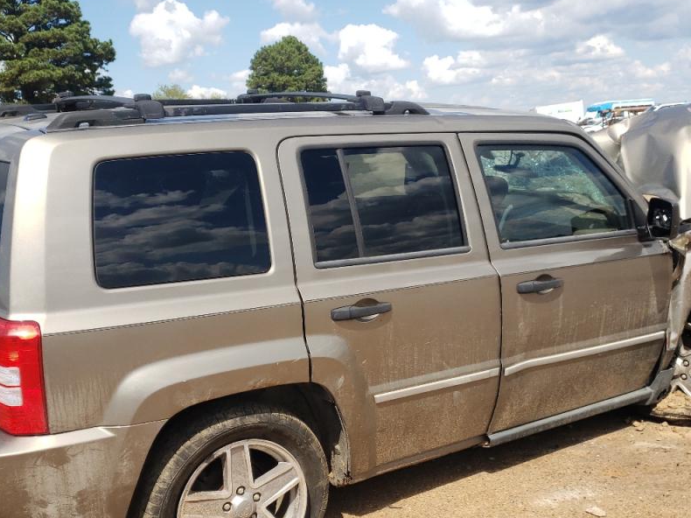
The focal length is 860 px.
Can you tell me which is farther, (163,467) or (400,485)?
(400,485)

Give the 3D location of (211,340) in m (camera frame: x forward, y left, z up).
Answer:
(3.31, 0.52, -0.32)

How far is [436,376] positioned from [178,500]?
1.30m

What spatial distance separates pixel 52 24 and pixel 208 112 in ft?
203

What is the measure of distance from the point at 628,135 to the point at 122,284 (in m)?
3.75

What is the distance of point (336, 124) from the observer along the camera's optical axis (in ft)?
12.6

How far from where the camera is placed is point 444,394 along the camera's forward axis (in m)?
4.00

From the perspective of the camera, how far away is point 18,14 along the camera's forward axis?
196 ft

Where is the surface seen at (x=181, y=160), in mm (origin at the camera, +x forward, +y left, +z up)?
(3410, 641, 382)

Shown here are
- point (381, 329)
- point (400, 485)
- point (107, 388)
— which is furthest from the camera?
point (400, 485)

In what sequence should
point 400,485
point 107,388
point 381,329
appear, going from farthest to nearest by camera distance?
point 400,485, point 381,329, point 107,388

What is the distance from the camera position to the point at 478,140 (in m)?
4.23

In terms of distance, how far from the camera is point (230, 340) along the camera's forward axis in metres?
3.35

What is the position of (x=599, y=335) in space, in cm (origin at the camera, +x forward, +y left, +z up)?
(453, -134, -41)

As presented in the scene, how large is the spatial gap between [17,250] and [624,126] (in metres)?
4.29

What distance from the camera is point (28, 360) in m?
2.99

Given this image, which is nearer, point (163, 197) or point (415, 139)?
point (163, 197)

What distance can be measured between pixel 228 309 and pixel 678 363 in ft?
10.0

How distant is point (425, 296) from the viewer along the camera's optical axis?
3860 mm

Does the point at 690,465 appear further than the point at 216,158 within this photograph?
Yes

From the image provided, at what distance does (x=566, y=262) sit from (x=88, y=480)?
2.51m

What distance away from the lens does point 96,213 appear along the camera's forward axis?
320 cm

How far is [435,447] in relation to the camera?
410 centimetres
